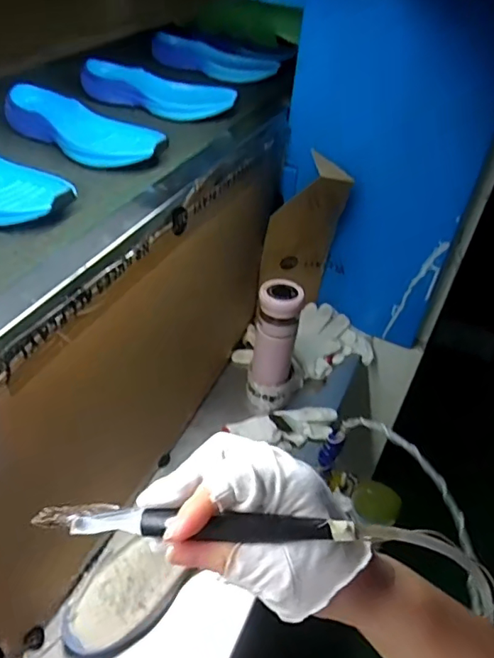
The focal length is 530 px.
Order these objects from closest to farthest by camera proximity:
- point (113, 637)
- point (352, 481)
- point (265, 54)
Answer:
point (113, 637)
point (352, 481)
point (265, 54)

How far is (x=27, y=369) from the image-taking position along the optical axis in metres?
0.451

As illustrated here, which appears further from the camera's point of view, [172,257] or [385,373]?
[385,373]

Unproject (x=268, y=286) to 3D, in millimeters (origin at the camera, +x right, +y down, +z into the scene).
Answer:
(34, -67, 830)

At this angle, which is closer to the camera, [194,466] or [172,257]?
[194,466]

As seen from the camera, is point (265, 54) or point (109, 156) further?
point (265, 54)

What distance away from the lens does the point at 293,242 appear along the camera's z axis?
0.940 metres

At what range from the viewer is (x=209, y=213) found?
70.3cm

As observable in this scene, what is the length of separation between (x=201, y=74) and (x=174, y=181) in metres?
0.422

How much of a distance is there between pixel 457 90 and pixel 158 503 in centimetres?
71.0

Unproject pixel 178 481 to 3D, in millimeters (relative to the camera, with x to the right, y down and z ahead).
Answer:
(-38, 84, 294)

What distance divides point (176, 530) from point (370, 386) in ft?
3.071

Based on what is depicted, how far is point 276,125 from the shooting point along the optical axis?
2.732ft

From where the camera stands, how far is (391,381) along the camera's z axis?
111.7 cm

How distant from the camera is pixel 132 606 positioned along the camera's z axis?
0.650 m

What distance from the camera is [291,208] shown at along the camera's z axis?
0.881 m

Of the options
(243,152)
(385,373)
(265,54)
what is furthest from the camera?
(385,373)

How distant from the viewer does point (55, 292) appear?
470mm

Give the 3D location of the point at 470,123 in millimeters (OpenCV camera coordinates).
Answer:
(315, -291, 752)

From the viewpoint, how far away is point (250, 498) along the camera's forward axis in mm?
273

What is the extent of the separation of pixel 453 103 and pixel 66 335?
621 mm

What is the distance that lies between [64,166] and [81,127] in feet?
0.251

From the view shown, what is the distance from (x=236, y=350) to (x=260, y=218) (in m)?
0.263
